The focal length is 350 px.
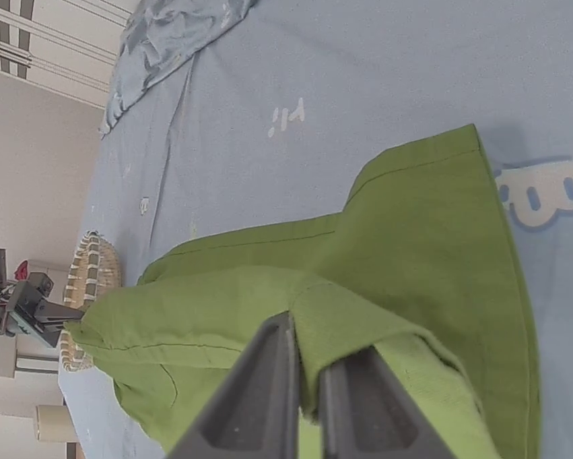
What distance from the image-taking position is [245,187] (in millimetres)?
357

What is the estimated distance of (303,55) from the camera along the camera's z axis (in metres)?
0.315

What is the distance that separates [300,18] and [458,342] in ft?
1.108

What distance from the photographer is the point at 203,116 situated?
47.9cm

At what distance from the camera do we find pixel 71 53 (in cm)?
154.3

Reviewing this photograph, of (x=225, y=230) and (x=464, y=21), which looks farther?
(x=225, y=230)

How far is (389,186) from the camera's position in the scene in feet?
0.581

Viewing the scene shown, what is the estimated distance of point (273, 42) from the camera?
36.5 centimetres

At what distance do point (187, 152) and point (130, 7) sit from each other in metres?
1.150

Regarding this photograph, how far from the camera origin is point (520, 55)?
0.156 metres

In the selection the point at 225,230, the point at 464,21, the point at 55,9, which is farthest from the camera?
the point at 55,9

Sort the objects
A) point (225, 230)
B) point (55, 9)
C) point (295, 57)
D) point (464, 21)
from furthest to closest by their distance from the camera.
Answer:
point (55, 9), point (225, 230), point (295, 57), point (464, 21)

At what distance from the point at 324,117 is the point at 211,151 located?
0.202 metres

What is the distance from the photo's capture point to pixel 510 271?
14.2 centimetres

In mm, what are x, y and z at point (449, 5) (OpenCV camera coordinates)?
(115, -149, 192)

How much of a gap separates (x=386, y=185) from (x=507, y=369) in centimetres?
10.5

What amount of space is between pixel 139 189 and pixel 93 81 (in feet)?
5.506

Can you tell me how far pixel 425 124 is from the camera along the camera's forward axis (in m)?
0.204

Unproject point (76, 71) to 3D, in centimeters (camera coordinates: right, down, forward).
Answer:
(-127.0, -86.6, 173.7)

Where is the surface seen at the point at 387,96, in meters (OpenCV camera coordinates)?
(0.073, -0.093, 0.229)

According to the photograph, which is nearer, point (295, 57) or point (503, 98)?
point (503, 98)

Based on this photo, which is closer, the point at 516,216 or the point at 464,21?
the point at 516,216

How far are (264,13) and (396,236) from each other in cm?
37.7
